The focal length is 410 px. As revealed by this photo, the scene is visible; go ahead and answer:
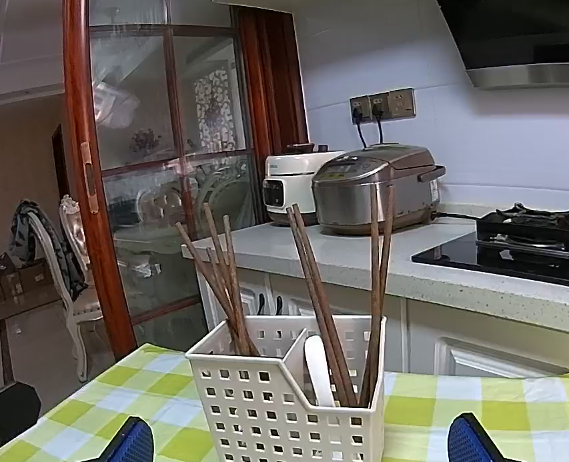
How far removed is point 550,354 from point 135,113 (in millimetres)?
1334

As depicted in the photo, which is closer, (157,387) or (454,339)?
(157,387)

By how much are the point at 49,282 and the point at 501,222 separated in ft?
18.859

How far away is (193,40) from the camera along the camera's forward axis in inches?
55.94

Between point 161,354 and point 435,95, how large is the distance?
103.4cm

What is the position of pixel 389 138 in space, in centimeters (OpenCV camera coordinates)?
(34.0, -31.5, 131.1)

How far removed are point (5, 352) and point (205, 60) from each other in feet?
9.848

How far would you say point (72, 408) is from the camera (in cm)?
51.4

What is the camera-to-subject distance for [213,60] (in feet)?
4.879

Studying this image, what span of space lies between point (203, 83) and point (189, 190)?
1.366ft

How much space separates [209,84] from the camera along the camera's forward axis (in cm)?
148.8

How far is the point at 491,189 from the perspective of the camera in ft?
3.510

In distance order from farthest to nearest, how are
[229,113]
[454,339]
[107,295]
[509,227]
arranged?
[229,113] → [107,295] → [509,227] → [454,339]

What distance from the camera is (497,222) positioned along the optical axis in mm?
723

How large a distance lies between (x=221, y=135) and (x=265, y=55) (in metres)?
0.380

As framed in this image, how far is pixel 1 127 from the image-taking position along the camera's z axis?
14.027 feet

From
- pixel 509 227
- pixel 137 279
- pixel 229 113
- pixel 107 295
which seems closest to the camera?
pixel 509 227

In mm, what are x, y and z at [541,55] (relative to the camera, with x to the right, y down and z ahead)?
(586, -450, 774)

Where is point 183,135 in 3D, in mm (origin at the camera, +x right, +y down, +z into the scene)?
(-358, -352, 1431)

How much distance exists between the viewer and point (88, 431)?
45.0cm

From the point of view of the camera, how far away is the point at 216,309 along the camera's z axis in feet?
4.031

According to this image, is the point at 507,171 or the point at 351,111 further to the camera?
the point at 351,111

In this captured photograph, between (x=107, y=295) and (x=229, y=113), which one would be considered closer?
(x=107, y=295)
